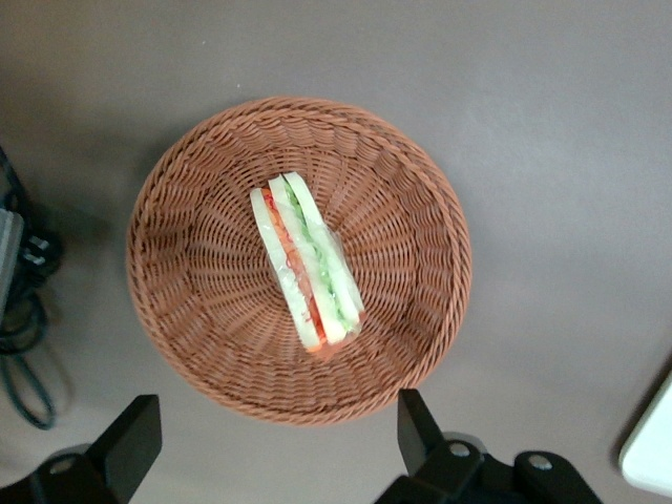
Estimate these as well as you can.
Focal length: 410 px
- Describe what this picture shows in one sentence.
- A wrapped sandwich lies in a round woven basket on a grey surface, with black gripper parts at the bottom edge and a dark cable at the left.
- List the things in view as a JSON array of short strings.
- ["wicker basket", "sandwich", "black gripper fingers", "dark cable", "white object at the right edge", "grey surface"]
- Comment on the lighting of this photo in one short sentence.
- The lighting is soft and fairly even, with some darker shadow toward the left.
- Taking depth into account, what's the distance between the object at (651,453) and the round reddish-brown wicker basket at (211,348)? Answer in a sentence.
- Taking depth into account, the object at (651,453) and the round reddish-brown wicker basket at (211,348) are 490 mm apart.
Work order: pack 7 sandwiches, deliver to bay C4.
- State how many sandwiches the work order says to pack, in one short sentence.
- The work order says to pack 7 sandwiches.
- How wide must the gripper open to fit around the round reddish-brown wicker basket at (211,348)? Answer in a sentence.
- The round reddish-brown wicker basket at (211,348) is approximately 288 mm in width.
